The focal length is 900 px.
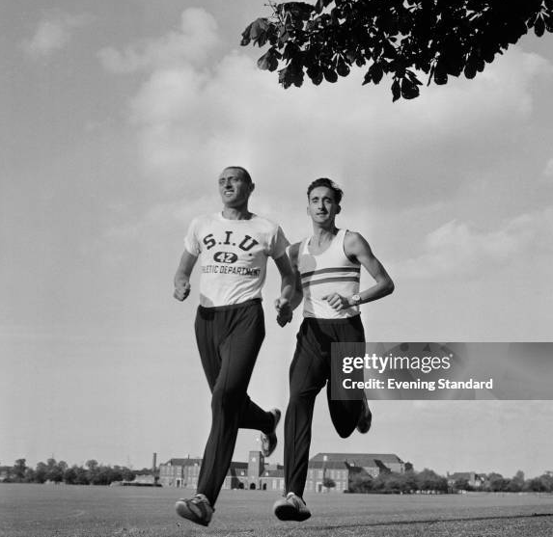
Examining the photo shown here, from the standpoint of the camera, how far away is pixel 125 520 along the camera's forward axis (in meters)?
8.59

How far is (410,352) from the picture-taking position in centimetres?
848

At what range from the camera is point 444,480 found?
8.77 meters

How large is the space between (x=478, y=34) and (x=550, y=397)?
3503 millimetres

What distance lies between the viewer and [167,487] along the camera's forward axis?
766 cm

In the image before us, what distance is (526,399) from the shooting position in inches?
335

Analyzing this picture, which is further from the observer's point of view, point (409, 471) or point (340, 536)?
point (409, 471)

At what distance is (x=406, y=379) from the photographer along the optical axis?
8420 millimetres

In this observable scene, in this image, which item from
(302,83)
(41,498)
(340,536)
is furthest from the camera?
(41,498)

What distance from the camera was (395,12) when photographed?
8587 mm

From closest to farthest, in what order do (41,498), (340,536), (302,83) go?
(340,536) → (302,83) → (41,498)

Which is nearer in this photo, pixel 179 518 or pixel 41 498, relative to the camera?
pixel 179 518

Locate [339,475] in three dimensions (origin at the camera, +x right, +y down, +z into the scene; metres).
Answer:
(0.58, 1.90, 8.29)

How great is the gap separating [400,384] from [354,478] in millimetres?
1364

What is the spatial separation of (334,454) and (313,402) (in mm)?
585

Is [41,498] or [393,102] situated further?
[41,498]

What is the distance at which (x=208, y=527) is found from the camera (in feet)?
24.4

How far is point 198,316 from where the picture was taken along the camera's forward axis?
7549 mm

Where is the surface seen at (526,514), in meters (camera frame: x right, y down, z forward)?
(2.66, 2.62, 9.62)

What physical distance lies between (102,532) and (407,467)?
296 cm

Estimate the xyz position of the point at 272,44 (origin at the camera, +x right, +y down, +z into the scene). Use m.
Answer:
(-0.03, -2.02, 8.19)

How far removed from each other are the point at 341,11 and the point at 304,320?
9.55 ft

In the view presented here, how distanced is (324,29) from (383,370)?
126 inches
